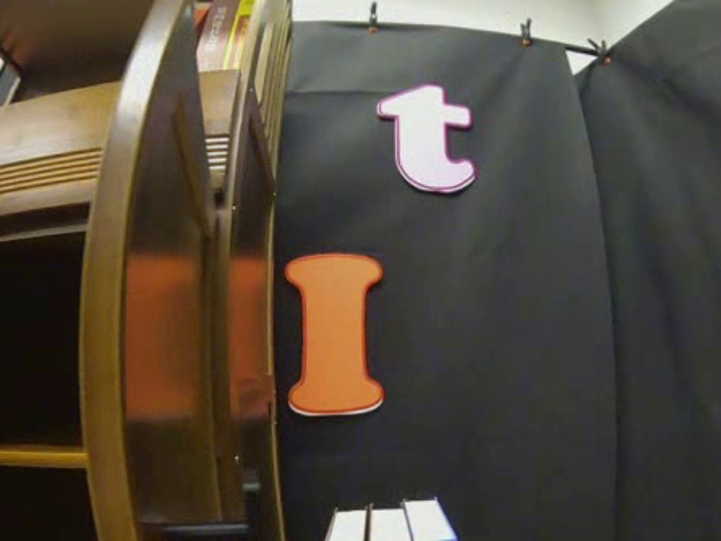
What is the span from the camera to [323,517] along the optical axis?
0.88 metres

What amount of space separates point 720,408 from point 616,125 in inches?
29.68

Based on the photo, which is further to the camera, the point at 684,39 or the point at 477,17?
the point at 477,17

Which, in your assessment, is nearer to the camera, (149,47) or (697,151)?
(149,47)

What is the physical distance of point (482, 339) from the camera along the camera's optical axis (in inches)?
38.42

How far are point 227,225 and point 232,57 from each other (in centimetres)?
37.5

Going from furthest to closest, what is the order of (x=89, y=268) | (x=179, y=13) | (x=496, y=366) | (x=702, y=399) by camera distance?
(x=496, y=366), (x=702, y=399), (x=179, y=13), (x=89, y=268)

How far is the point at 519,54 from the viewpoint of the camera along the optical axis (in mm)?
1219

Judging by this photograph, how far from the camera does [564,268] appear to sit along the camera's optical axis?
1021 millimetres

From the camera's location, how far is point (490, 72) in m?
1.19

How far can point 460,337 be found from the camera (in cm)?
97.6

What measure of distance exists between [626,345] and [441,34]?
38.51 inches

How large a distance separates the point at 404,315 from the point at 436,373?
141 mm

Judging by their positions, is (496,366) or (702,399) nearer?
(702,399)

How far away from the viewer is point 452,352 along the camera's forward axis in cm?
96.8

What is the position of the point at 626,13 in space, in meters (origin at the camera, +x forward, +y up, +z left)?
(1.830, 1.371, -1.087)

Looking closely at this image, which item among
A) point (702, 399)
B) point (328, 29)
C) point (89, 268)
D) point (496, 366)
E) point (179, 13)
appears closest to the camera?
point (89, 268)

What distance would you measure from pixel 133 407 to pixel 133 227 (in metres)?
0.06

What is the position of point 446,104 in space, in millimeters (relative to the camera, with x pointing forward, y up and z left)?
(1139, 442, -184)

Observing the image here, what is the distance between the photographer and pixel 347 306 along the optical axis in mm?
981

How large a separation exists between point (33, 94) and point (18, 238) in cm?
77.9

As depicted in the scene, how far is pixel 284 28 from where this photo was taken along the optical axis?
0.78 metres

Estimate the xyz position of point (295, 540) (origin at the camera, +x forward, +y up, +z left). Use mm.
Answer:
(862, -573, 138)
